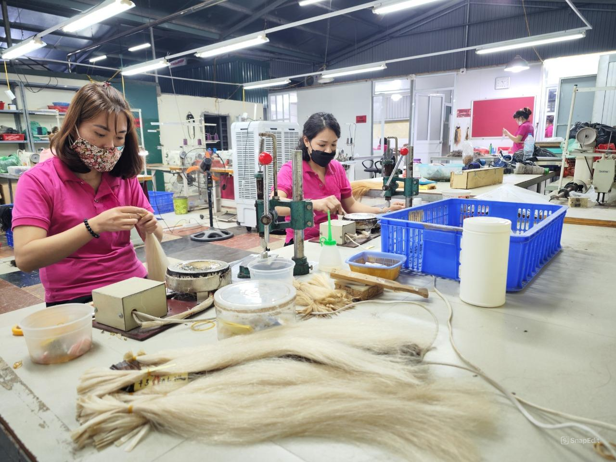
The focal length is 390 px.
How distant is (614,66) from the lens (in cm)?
720

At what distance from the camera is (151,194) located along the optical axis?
25.5 feet

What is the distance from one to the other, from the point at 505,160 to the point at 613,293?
475 centimetres

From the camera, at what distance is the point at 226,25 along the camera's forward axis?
10.4 metres

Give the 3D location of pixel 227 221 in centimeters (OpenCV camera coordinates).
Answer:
(-148, -17, 720)

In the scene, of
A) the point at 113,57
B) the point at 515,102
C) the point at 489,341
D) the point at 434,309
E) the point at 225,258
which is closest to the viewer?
the point at 489,341

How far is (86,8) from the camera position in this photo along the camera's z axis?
8336mm

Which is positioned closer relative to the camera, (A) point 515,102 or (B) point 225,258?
(B) point 225,258

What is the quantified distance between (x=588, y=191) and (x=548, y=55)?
23.0 ft

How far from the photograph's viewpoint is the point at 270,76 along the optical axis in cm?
1446

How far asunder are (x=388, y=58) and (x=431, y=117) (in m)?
2.72

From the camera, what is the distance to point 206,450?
712 mm

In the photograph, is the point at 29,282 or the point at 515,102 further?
the point at 515,102

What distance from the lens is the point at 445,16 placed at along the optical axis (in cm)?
1102

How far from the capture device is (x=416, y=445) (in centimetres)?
68

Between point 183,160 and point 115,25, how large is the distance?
5374 mm

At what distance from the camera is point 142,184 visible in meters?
6.75

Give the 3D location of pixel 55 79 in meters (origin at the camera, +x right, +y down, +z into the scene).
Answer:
(-5.97, -3.58, 9.17)

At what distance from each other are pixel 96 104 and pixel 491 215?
203 centimetres

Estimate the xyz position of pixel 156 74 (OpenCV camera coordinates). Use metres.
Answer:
(-4.05, -4.19, 10.39)

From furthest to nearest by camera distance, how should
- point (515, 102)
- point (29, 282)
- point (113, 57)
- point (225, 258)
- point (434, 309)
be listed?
point (113, 57) > point (515, 102) > point (225, 258) > point (29, 282) > point (434, 309)

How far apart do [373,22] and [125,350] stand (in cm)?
1251

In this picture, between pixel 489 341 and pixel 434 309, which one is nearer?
pixel 489 341
